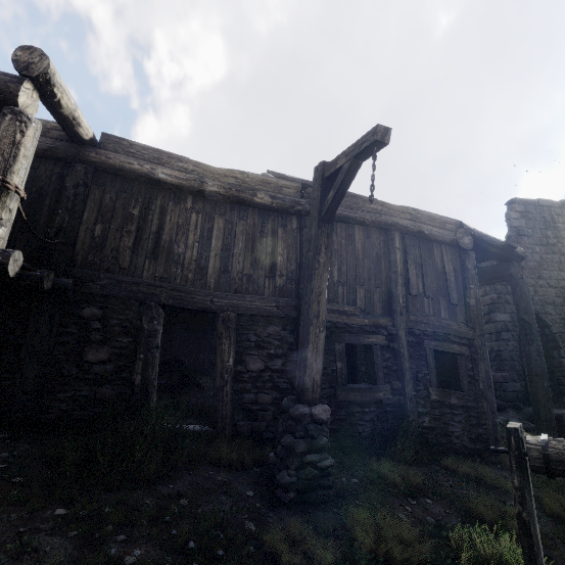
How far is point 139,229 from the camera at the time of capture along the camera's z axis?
6.54 m

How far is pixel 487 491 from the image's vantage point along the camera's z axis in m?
5.60

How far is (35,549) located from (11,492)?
3.30 ft

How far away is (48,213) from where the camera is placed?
239 inches

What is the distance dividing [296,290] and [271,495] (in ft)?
13.3

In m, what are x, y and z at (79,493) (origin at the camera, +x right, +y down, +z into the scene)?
(-2.28, 2.37, 3.54)

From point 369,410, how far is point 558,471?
16.7 feet

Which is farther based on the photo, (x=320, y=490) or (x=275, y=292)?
(x=275, y=292)

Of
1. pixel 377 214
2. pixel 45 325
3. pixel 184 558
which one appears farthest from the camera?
pixel 377 214

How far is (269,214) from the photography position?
24.8 feet

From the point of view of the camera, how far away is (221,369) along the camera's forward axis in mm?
6282

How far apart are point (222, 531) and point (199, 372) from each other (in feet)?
39.2

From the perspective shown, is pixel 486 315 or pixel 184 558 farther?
pixel 486 315

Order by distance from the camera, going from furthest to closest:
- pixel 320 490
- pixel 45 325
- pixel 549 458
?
pixel 45 325, pixel 320 490, pixel 549 458

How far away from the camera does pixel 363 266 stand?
26.0 feet

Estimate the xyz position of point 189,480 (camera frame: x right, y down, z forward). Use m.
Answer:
(-1.26, 2.68, 4.28)

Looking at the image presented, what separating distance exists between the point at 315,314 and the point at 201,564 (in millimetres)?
3057

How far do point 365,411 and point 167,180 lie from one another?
21.2ft

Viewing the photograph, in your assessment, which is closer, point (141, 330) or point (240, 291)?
point (141, 330)

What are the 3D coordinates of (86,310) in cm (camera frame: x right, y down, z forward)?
(-350, 51, 583)

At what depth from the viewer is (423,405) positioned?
7454 millimetres

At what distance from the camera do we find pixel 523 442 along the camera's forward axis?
2.43 meters

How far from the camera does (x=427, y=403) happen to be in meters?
7.51
